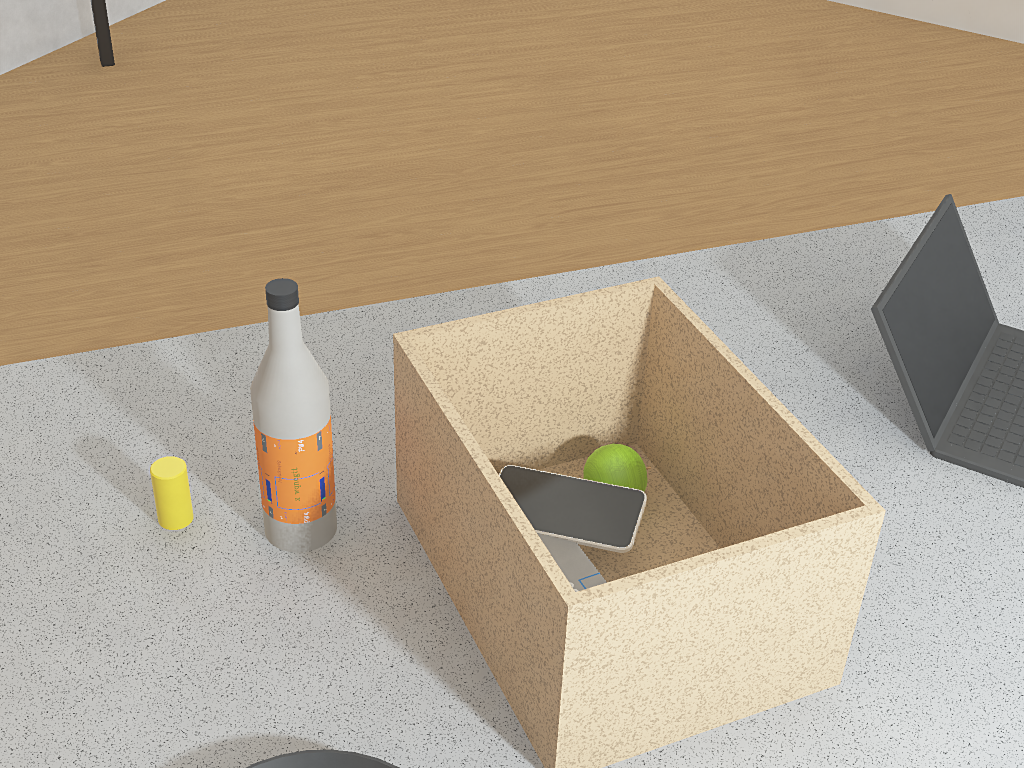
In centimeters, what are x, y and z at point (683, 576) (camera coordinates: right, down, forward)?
(13.8, 15.5, 109.5)

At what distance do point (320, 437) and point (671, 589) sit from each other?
1.354 ft

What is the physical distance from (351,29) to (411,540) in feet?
10.03

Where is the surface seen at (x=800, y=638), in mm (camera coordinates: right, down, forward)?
(258, 227, 1217)

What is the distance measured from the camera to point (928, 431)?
1.56 m

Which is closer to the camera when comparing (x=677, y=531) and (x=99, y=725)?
(x=99, y=725)

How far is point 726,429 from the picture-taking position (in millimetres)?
1362

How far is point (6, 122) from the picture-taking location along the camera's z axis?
3607 mm

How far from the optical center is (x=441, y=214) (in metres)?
3.29

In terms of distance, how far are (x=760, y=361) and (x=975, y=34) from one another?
305.2 cm

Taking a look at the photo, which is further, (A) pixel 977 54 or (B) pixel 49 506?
(A) pixel 977 54

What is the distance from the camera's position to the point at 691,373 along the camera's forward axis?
4.608ft

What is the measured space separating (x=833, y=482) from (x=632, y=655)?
24.2 cm

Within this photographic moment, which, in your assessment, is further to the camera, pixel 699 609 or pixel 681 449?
pixel 681 449

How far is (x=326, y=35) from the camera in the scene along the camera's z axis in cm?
414.5

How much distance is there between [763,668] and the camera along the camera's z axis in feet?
4.00

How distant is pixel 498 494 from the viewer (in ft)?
3.81

